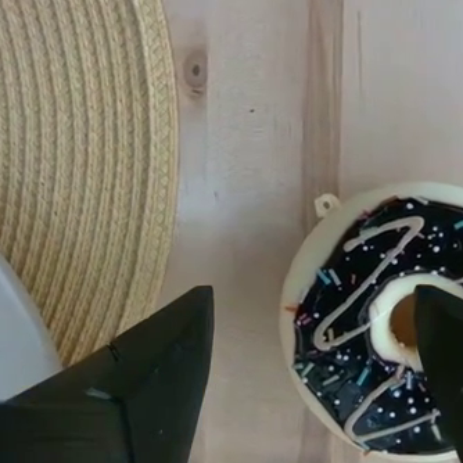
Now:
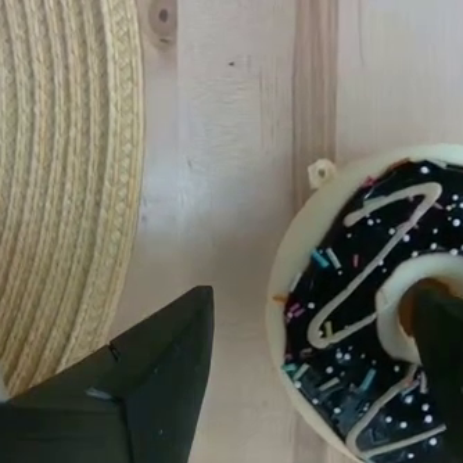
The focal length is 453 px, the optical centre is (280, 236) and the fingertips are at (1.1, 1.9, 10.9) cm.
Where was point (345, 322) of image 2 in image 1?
[344, 329]
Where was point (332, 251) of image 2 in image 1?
[333, 271]
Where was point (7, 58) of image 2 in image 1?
[67, 107]
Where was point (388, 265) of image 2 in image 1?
[380, 283]
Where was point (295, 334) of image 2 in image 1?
[303, 339]
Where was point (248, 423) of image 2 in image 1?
[264, 416]
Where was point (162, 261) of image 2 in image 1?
[191, 276]
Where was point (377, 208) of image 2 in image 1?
[371, 237]
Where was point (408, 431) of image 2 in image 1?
[396, 420]
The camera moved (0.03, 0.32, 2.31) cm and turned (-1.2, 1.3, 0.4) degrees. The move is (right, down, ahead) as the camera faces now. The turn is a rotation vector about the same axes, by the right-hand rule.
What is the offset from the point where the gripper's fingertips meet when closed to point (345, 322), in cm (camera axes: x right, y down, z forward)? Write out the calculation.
Match in image 1: (344, 329)
Lens distortion: small, but the shift is too small to rely on once the turn is undone
Estimated depth ≈ 10.2 cm
Right of the camera = (x - centre x) · depth / focal length = (345 - 280) · 10.2 / 453 = 1.5 cm
Down from the camera = (y - centre y) · depth / focal length = (322 - 236) · 10.2 / 453 = 1.9 cm
Offset = (right, down, depth) - fingertips = (1.5, 1.9, 10.2) - (1.1, 1.9, 10.9) = (0.4, 0.0, -0.7) cm
Between the fingers? yes
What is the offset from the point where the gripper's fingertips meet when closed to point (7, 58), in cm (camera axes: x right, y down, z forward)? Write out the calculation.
Match in image 1: (67, 107)
Lens distortion: small
With the camera's turn undone = (67, 107) rotated by (1.2, -1.3, -0.4) degrees = (52, 97)
Disparity in x = 52 - 7 = 45 px
Pixels from centre = 52 - 280 = -228 px
Depth = (focal length · move right - pixels from centre · move ahead) / disparity = (453 · 0.03 - (-228) · 2.31) / 45 = (13.59 - (-526.68)) / 45 = 540.27 / 45 = 12.0 cm
Right of the camera = (x - centre x) · depth / focal length = (7 - 280) · 12.0 / 453 = -7.2 cm
Down from the camera = (y - centre y) · depth / focal length = (58 - 236) · 12.0 / 453 = -4.7 cm
Offset = (right, down, depth) - fingertips = (-7.2, -4.7, 12.0) - (1.1, 1.9, 10.9) = (-8.3, -6.6, 1.1) cm
Between the fingers? no
